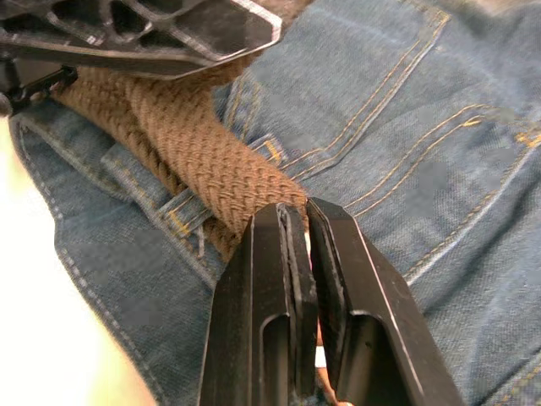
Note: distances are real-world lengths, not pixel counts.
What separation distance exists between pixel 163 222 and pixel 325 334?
0.259ft

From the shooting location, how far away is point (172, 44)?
0.265 feet

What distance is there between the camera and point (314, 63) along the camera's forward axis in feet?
0.67

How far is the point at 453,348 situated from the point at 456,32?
0.21 meters

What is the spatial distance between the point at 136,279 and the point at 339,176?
10.0 centimetres

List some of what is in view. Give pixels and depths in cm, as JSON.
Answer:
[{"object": "dark-brown braided woven belt", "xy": [204, 161], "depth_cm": 10.6}]

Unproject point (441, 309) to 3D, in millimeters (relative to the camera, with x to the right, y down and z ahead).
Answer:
(66, 42, 127)

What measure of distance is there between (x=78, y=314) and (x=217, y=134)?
0.09 metres

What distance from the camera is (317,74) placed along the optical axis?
201 mm

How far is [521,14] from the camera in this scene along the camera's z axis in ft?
0.76

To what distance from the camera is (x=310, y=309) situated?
0.198 feet

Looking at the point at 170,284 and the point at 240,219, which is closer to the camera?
the point at 240,219

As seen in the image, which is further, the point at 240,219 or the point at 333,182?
the point at 333,182

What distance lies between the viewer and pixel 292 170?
160mm

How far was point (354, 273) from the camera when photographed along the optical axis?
6.3 cm

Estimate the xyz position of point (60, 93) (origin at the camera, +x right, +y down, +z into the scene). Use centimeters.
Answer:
(-8.3, -4.2, 13.0)

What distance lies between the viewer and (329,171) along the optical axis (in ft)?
0.53

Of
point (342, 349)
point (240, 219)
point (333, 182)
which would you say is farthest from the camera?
point (333, 182)
